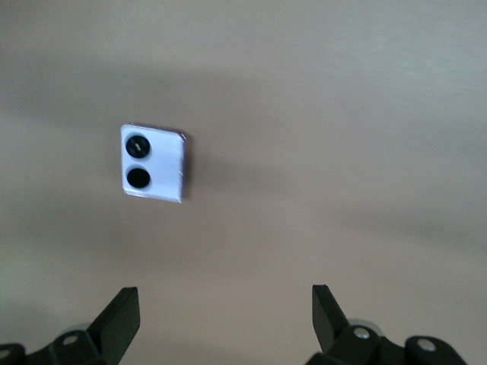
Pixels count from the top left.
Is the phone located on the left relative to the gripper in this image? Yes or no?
Yes.
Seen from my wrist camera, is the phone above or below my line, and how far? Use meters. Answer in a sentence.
Shift 0.064 metres up to line up.
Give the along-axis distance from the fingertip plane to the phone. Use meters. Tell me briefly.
About 0.177 metres, forward only.
